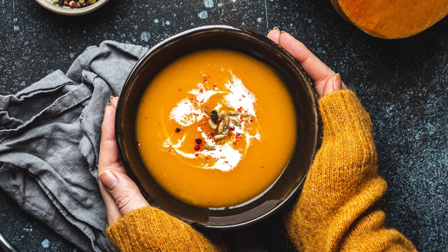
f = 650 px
**Question:** Guess how far the bowl rim at (x=308, y=90) is from the lens.
A: 10 cm
B: 18 cm
C: 32 cm
D: 57 cm
**Answer:** D

**Question:** From the camera, how far is the dark ceramic bowl at (x=258, y=53)?
A: 59 cm
B: 92 cm
**Answer:** A

**Question:** Along the viewing direction, how far away is the orange soup at (x=215, y=128)?
A: 57 cm
B: 28 cm
C: 115 cm
D: 14 cm
**Answer:** A

